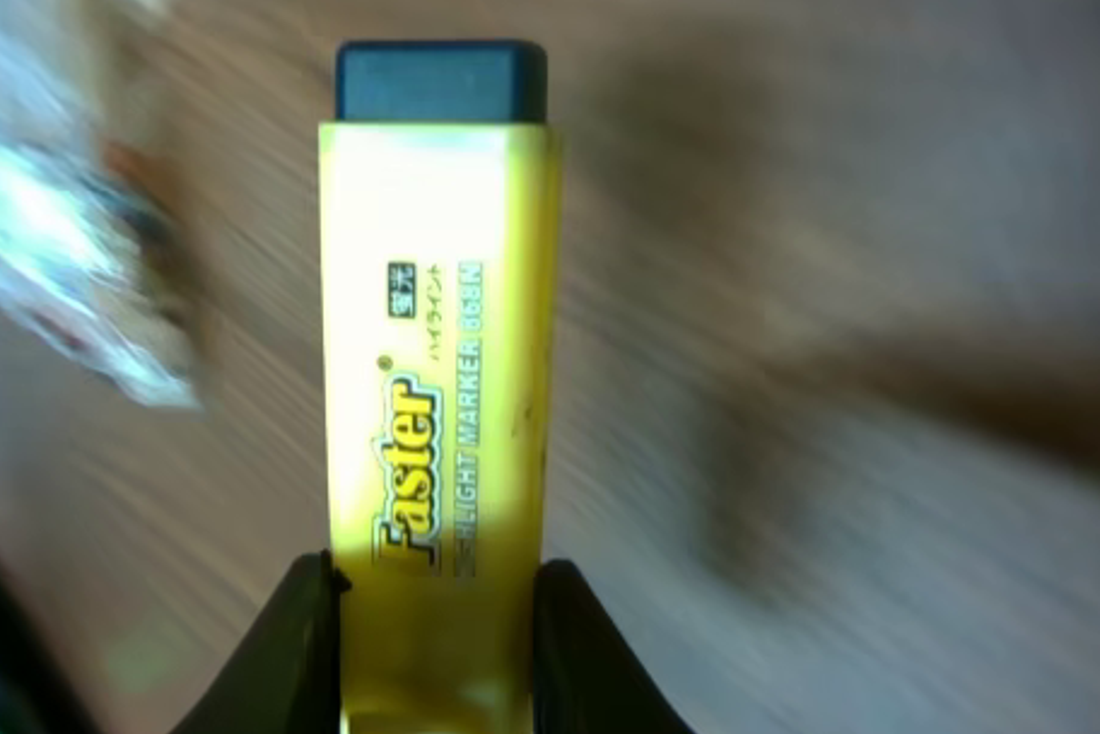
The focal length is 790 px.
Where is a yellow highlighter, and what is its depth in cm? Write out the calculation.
Location: (442, 179)
Opposite edges: (326, 395), (546, 395)
Size in the image = 546 − 326 = 220 px
Physical size ≈ 2.3 cm
Distance = focal length × physical size / size in the image = 790 × 2.3 / 220 = 8.3 cm
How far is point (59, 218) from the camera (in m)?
0.204
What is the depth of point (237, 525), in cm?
23.8
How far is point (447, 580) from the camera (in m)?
0.082
